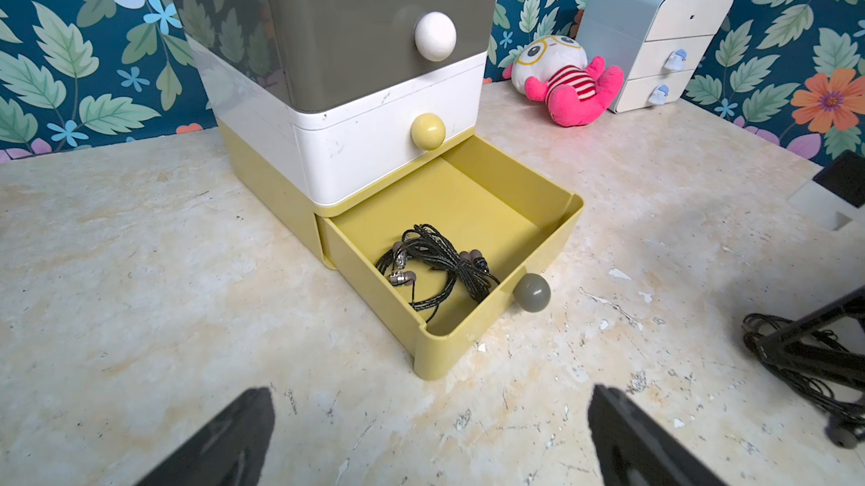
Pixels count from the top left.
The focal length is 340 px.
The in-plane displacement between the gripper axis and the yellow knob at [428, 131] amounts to 0.7 cm left and 1.9 cm up.
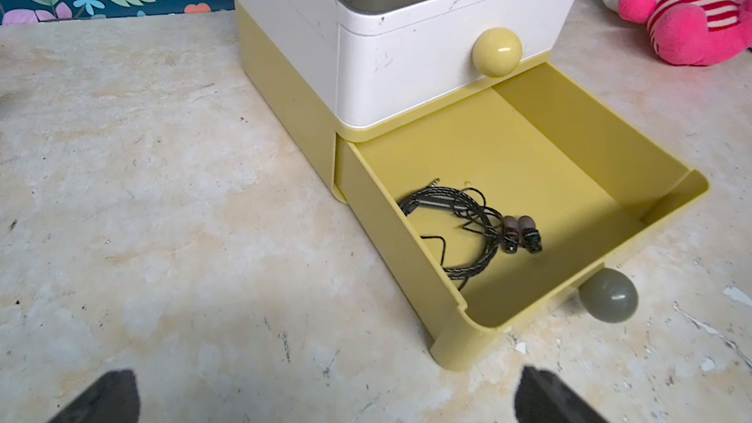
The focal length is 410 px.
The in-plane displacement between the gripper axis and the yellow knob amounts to 9.8 cm right and 3.1 cm up.
